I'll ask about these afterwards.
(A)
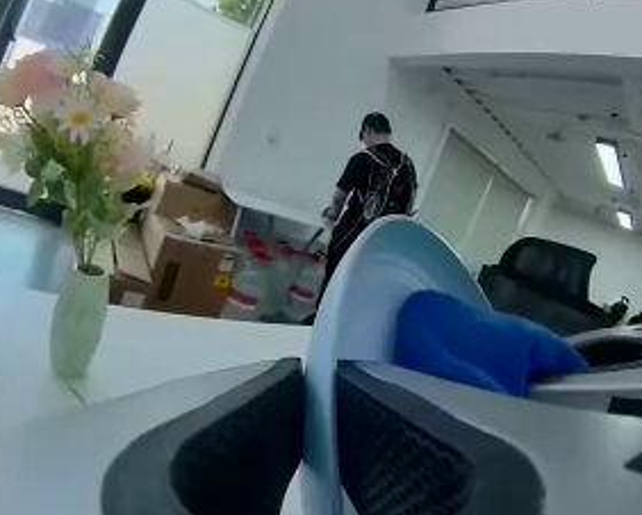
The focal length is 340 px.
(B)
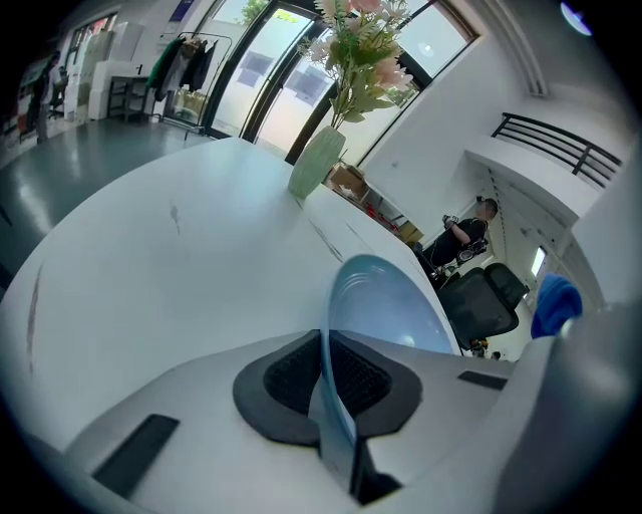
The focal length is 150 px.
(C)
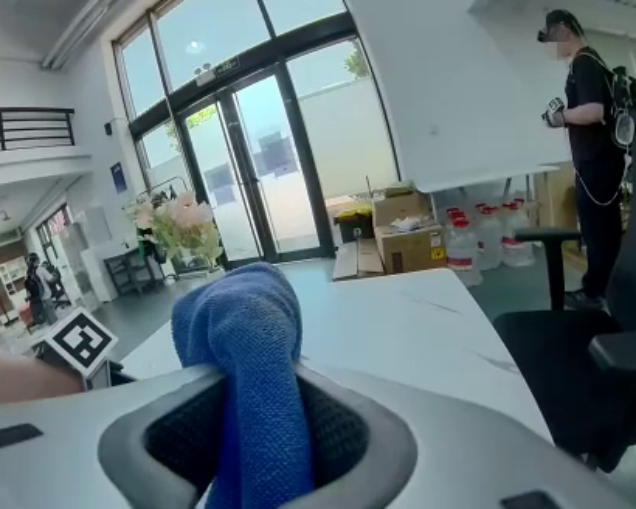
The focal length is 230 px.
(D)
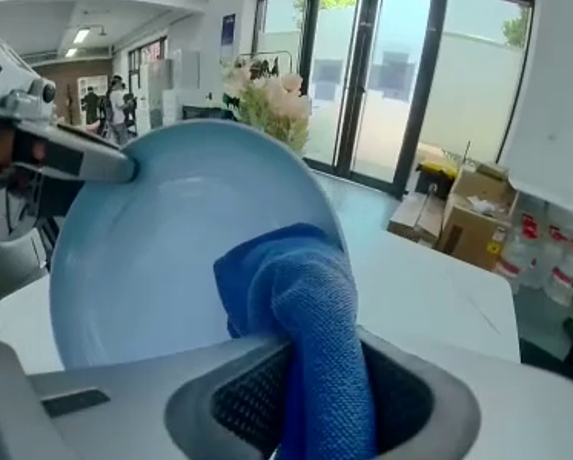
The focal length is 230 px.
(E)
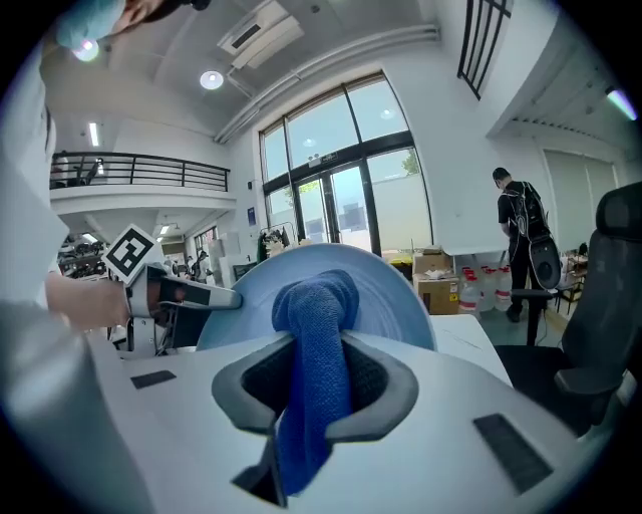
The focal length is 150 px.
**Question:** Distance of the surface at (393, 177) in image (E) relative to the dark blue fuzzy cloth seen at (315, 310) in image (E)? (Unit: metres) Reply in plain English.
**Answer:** Roughly 2.95 meters.

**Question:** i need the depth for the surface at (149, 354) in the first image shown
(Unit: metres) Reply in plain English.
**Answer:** The surface at (149, 354) in the first image shown sits about 0.44 meters away.

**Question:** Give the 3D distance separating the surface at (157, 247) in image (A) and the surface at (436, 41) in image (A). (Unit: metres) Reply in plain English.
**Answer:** I get 2.63 meters.

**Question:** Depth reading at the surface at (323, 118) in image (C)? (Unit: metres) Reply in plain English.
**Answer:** The camera is 2.48 meters from the surface at (323, 118) in image (C).

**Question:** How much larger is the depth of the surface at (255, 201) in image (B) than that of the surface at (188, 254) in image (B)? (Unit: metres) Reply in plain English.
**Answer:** Around 0.09 meters deeper.

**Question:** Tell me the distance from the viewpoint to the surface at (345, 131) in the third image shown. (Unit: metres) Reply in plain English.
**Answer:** Looks like 2.48 meters.

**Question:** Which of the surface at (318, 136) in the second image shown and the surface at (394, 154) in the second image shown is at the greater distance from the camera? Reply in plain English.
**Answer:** The more distant is the surface at (394, 154) in the second image shown.

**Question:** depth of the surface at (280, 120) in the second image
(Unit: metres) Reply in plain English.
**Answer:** Estimated at 1.77 meters.

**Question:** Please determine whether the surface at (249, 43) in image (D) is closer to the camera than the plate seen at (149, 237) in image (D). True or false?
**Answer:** false

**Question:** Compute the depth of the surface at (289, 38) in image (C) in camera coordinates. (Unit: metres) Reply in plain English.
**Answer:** About 2.12 meters from the camera.

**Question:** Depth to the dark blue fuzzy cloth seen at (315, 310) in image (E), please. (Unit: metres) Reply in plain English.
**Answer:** That's 0.09 meters.

